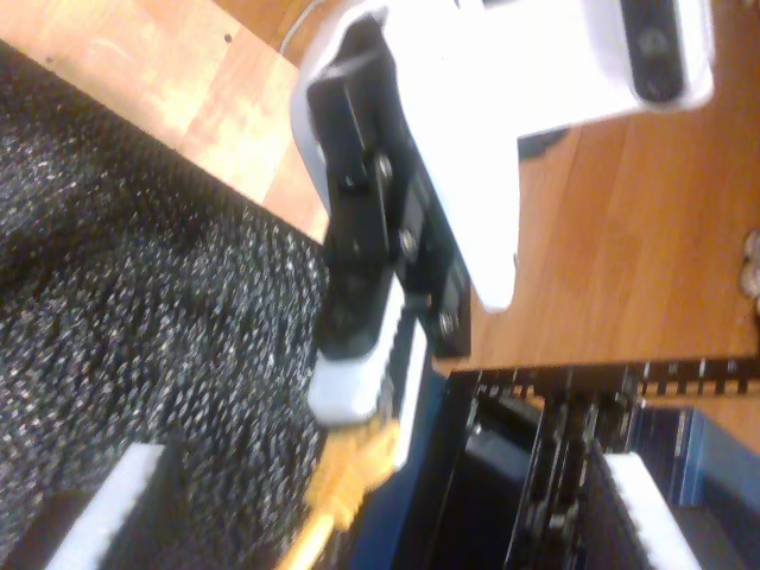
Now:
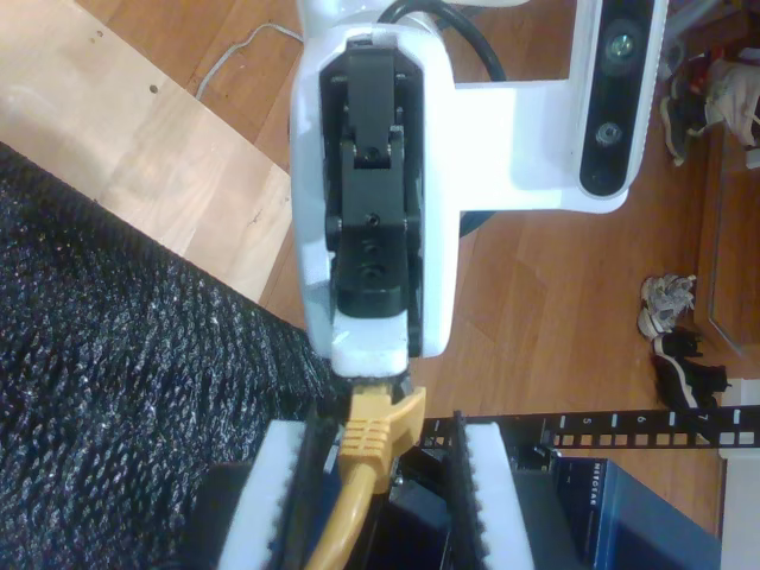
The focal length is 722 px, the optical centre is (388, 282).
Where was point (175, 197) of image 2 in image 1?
[251, 147]
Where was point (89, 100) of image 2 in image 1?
[167, 51]
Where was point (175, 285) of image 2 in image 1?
[250, 230]
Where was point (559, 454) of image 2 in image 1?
[643, 404]
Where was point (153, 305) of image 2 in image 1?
[230, 250]
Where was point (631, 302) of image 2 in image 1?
[732, 257]
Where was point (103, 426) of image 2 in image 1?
[185, 366]
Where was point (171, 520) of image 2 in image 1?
[251, 458]
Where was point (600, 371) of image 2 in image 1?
[697, 329]
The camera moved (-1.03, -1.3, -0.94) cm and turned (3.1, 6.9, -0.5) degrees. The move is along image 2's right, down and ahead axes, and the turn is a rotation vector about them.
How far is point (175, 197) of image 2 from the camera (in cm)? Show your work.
Same point in image 1: (251, 147)
Lens distortion: small
Without the rotation = (251, 147) rotated by (-3.1, -6.9, 0.5) degrees = (161, 182)
Parallax in y = 182 - 197 = -15 px
Pixels from centre = 182 - 282 = -100 px
Depth = (focal length · move down - pixels from centre · move ahead) / parallax = (722 · (-1.3) - (-100) · (-0.94)) / (-15) = (-938.6 - 94) / (-15) = -1032.6 / (-15) = 68.8 cm
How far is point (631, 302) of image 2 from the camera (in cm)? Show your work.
Same point in image 1: (732, 257)
Lens distortion: small
Without the rotation = (732, 257) rotated by (-3.1, -6.9, 0.5) degrees = (631, 299)
Parallax in y = 299 - 302 = -3 px, too small to triangulate
Depth ≈ 322.2 cm
